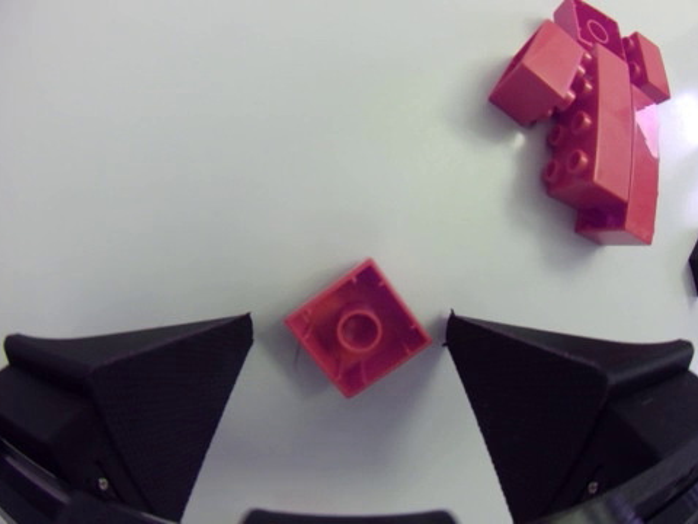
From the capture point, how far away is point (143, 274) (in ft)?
0.381

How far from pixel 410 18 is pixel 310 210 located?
3.65 inches

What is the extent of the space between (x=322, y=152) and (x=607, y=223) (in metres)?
0.110

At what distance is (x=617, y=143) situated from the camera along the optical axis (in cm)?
8.1

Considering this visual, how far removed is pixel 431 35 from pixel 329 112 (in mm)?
56

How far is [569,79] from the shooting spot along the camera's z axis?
0.080m

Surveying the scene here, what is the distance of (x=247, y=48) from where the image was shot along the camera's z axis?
0.111 metres

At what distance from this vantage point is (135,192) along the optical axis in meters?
0.114

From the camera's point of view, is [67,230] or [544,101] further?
[67,230]

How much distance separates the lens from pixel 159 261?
4.55 inches

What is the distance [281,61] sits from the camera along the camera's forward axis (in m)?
0.111

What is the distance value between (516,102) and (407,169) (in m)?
0.050

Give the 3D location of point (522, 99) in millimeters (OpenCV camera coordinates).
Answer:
(63, -57, 97)

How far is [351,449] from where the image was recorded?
120mm

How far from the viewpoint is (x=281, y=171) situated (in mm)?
114

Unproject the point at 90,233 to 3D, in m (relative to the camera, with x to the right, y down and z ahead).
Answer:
(-0.116, -0.010, 0.115)

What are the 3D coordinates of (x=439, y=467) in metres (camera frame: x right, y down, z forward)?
(0.039, 0.090, 0.120)

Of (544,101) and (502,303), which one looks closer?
(544,101)

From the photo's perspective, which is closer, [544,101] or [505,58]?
[544,101]

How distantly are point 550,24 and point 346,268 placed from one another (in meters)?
0.120

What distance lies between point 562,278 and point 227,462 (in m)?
0.162
